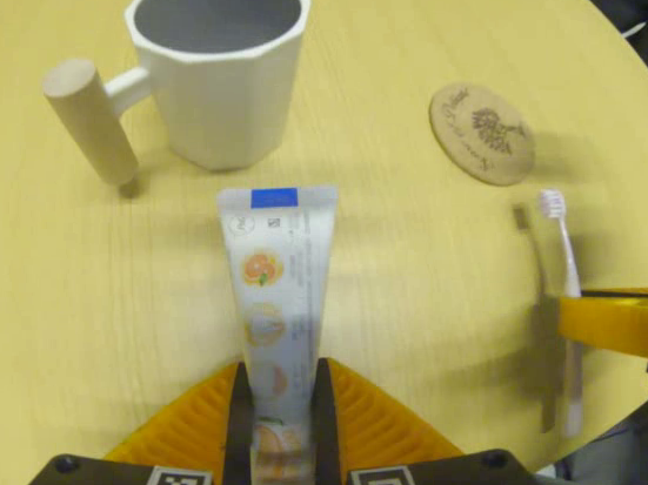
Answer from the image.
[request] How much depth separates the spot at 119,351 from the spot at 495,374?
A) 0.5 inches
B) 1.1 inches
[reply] B
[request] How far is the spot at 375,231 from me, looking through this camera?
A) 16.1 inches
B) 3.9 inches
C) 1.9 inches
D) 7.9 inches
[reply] D
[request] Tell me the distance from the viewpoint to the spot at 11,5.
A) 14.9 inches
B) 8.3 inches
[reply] B
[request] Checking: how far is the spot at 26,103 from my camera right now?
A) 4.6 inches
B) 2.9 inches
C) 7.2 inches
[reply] C
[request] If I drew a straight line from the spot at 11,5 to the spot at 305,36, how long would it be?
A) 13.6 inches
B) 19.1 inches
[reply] A
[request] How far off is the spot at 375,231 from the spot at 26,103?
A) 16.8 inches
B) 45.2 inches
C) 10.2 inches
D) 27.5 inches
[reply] C
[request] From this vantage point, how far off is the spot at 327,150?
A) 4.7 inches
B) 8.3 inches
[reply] B
